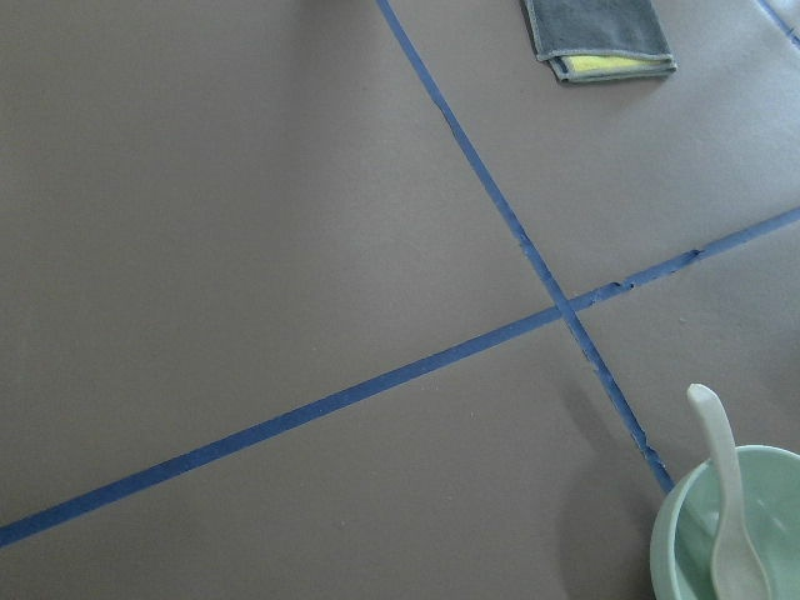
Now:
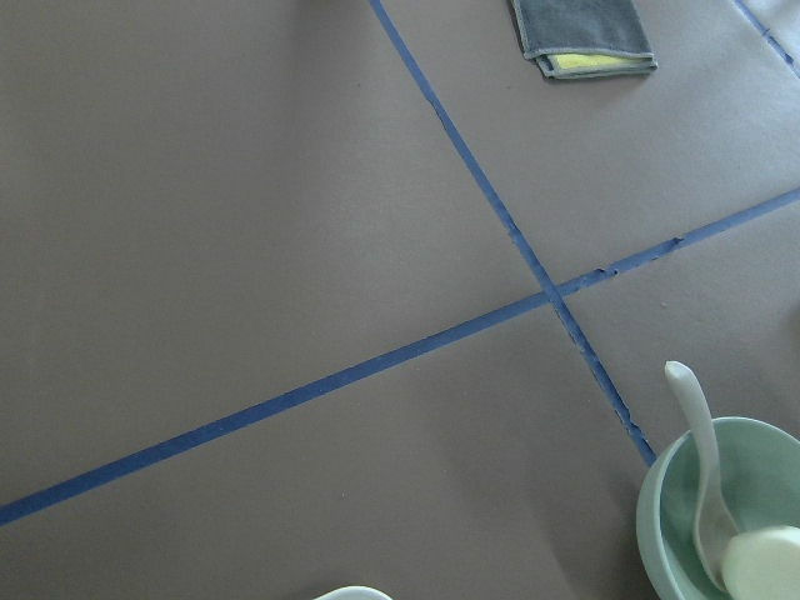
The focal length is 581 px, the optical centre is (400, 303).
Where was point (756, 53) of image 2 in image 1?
[780, 54]
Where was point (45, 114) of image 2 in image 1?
[39, 119]
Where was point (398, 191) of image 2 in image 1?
[404, 200]
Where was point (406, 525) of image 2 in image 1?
[409, 555]
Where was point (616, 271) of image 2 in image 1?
[633, 285]
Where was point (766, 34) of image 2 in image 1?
[791, 34]
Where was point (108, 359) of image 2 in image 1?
[99, 377]
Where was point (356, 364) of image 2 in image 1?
[359, 383]
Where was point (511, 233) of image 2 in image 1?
[522, 244]
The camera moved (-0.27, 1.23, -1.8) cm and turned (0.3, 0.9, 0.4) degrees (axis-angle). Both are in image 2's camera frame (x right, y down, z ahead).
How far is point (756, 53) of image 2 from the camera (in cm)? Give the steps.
In image 1: (780, 54)
Lens distortion: small
Without the rotation = (780, 54) rotated by (-0.3, -0.9, -0.4) degrees = (765, 57)
Disparity in x = 765 - 756 = 9 px, too small to triangulate
Depth: about 59.1 cm
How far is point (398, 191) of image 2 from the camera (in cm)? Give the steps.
In image 1: (404, 200)
Lens distortion: small
Without the rotation = (404, 200) rotated by (-0.3, -0.9, -0.4) degrees = (394, 203)
Disparity in y = 203 - 191 = 12 px
Pixels from centre = 203 - 303 = -100 px
Depth = (focal length * move down - pixels from centre * move ahead) / disparity = (581 * 1.23 - (-100) * (-1.8)) / 12 = (714.63 - 180) / 12 = 534.63 / 12 = 44.6 cm
